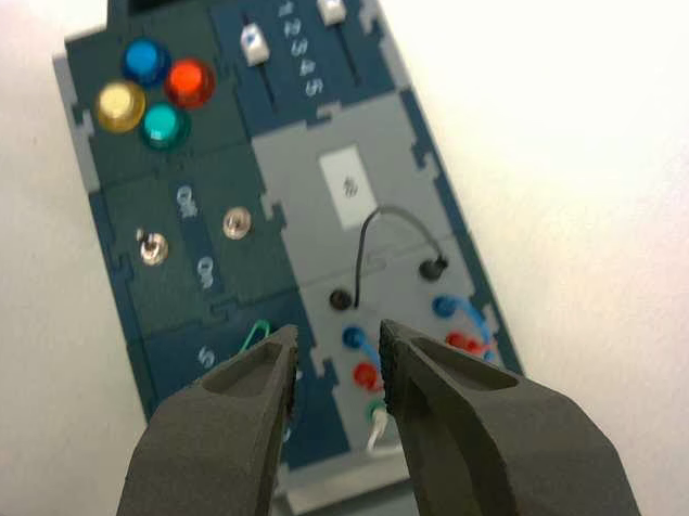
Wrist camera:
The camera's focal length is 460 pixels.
<question>How far away does the surface at (585, 379) sit from the point where this was shot, in cm? Roughly is fine.</question>
<answer>~36 cm.</answer>
<question>Tell me how far into the scene the surface at (298, 65) sits, measured from the camera. (in cm) Roughly is fine.</question>
<answer>~30 cm.</answer>
<question>In this image, which is closer: the surface at (429, 452) or the surface at (404, 143)?</question>
<answer>The surface at (429, 452).</answer>
